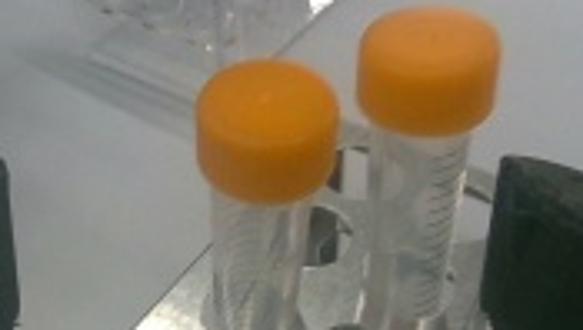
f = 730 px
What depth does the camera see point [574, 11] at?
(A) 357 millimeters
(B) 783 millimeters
A
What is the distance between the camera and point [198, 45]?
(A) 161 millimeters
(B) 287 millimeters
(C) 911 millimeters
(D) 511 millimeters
B
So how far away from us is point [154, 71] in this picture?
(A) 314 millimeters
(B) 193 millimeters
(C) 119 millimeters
A
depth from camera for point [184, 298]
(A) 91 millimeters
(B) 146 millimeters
B
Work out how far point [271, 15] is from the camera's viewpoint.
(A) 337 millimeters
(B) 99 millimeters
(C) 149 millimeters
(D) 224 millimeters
A
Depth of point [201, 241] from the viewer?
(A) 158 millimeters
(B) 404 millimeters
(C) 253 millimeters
C
